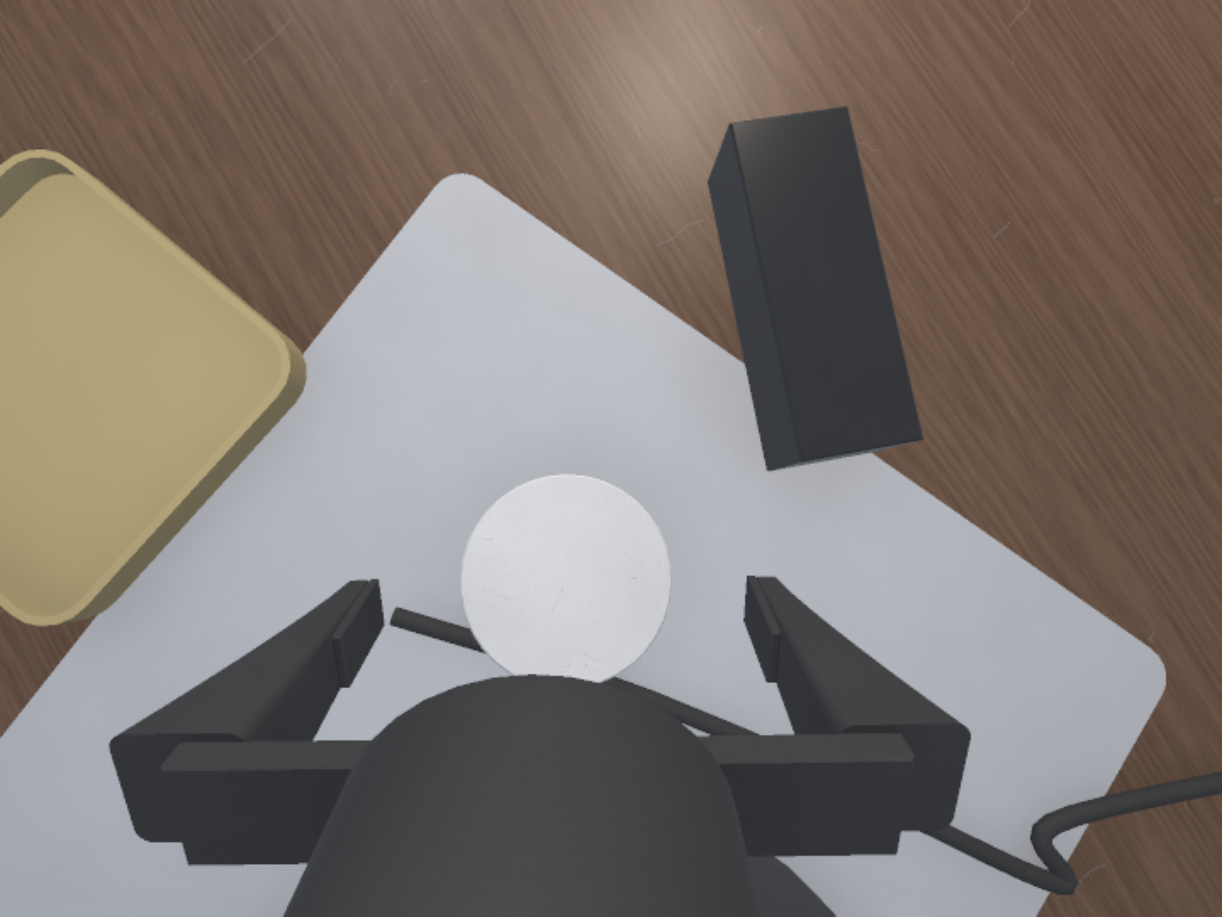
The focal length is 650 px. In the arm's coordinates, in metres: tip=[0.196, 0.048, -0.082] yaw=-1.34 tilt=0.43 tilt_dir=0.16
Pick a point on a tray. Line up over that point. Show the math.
Tray: pixel (114, 389)
Where the gripper would land: (564, 599)
Offset right in the image ≈ -0.171 m
Offset up in the image ≈ 0.070 m
Image right, in the arm's axes = (cos(yaw), sin(yaw)) = (cos(-1.34), sin(-1.34)) = (0.229, -0.973)
Image up, in the arm's axes = (-sin(yaw), cos(yaw)) = (0.973, 0.229)
Move = offset right * image right + offset up * image up = -0.171 * (0.229, -0.973) + 0.070 * (0.973, 0.229) = (0.029, 0.182) m
Target = tip + move = (0.196, 0.048) + (0.029, 0.182) = (0.225, 0.230) m
Length of the move = sqrt(0.029^2 + 0.182^2) = 0.184 m
Lined up to begin with (within 0.02 m)? 0.184 >= 0.02, so no
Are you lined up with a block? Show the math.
Block: pixel (810, 291)
Where the gripper would land: (564, 599)
Offset right in the image ≈ 0.082 m
Offset up in the image ≈ 0.098 m
Image right, in the arm's axes = (cos(yaw), sin(yaw)) = (cos(-1.34), sin(-1.34)) = (0.229, -0.973)
Image up, in the arm's axes = (-sin(yaw), cos(yaw)) = (0.973, 0.229)
Move = offset right * image right + offset up * image up = 0.082 * (0.229, -0.973) + 0.098 * (0.973, 0.229) = (0.114, -0.057) m
Target = tip + move = (0.196, 0.048) + (0.114, -0.057) = (0.310, -0.009) m
Length of the move = sqrt(0.114^2 + (-0.057)^2) = 0.127 m
Lined up (within 0.02 m)? 0.127 >= 0.02, so no
